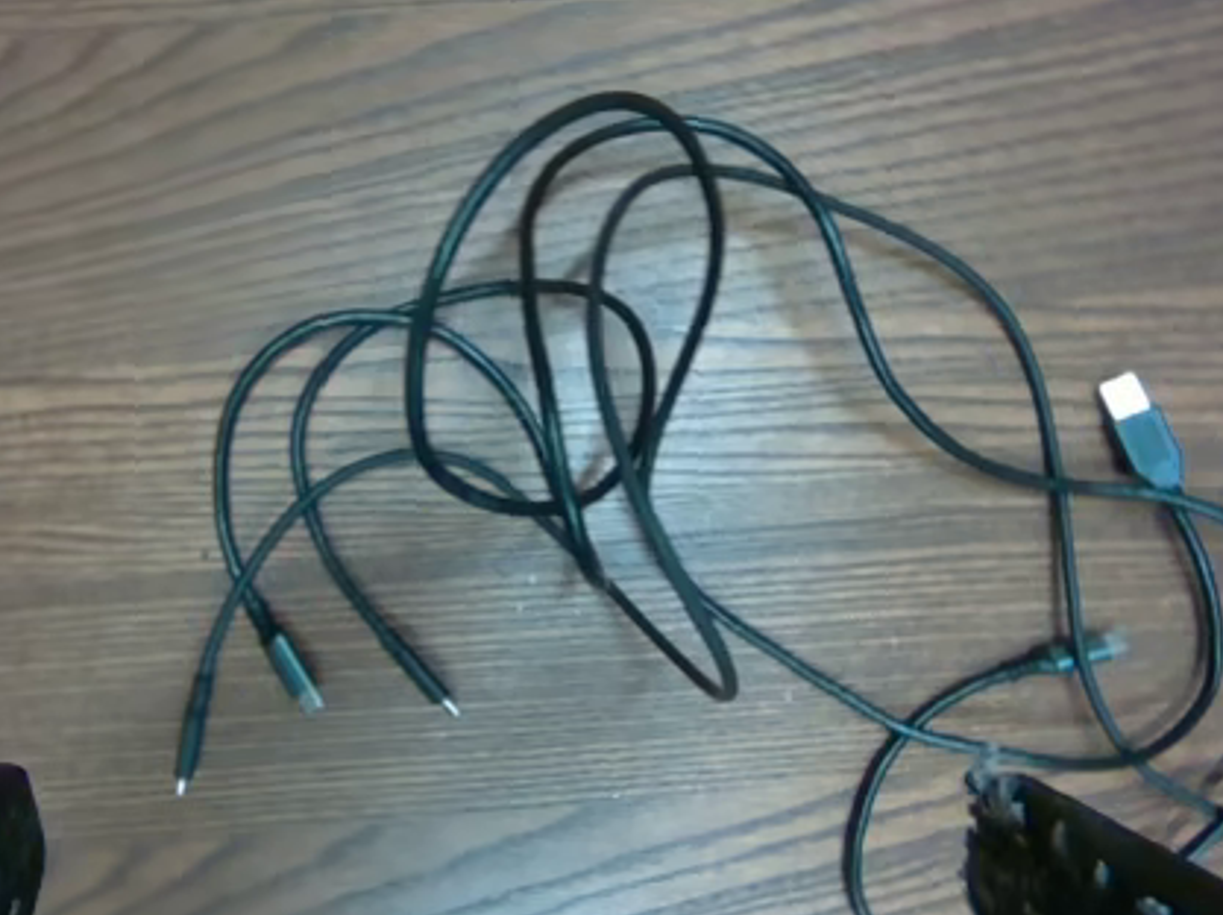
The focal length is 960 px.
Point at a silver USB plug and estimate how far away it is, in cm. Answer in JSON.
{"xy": [1139, 429], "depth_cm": 33.4}
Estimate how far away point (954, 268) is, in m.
0.338
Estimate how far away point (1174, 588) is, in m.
0.342
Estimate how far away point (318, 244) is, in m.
0.334
